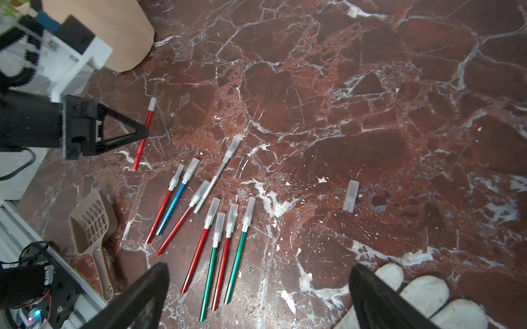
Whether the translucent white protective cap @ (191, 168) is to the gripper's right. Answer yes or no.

No.

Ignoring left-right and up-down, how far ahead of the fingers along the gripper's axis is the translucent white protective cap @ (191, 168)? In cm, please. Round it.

23 cm along the approach axis.

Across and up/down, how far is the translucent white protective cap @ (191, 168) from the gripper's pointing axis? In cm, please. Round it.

Shift 12 cm left and 7 cm down.

